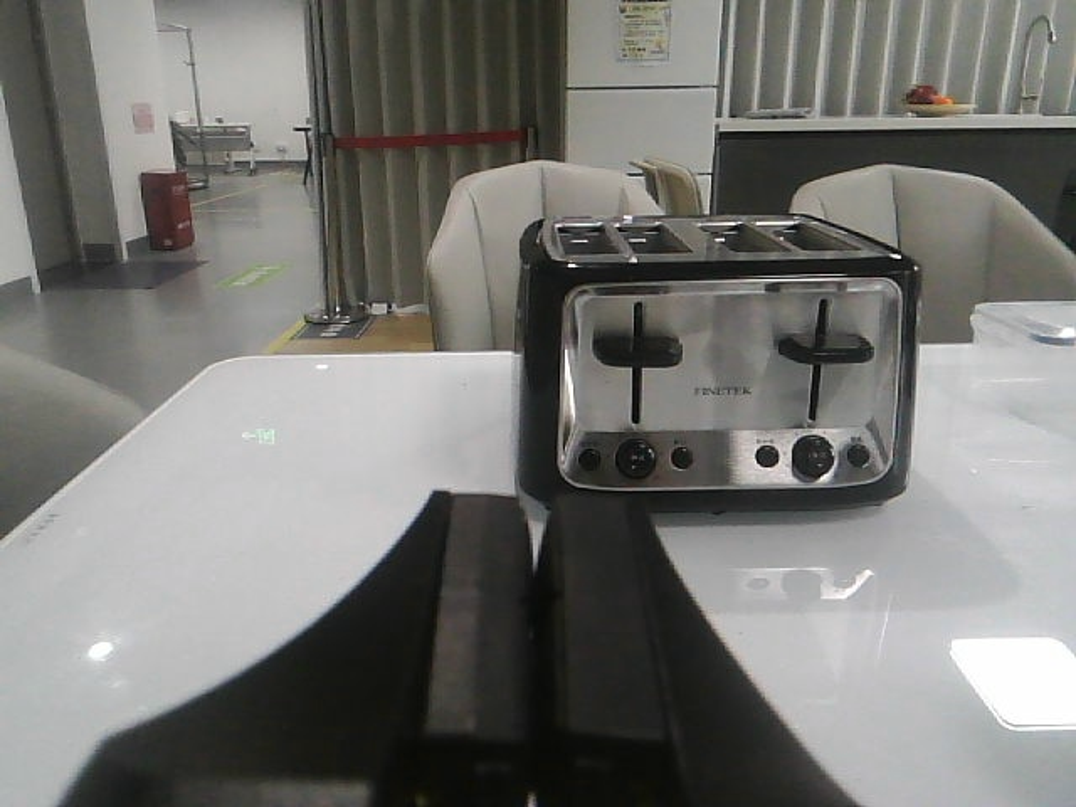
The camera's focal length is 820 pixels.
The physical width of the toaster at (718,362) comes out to 252 millimeters.
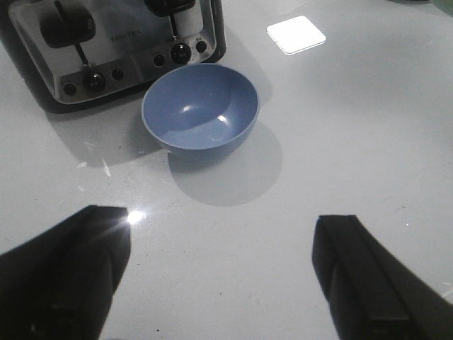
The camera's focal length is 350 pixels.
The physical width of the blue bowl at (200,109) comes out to 130 millimeters.
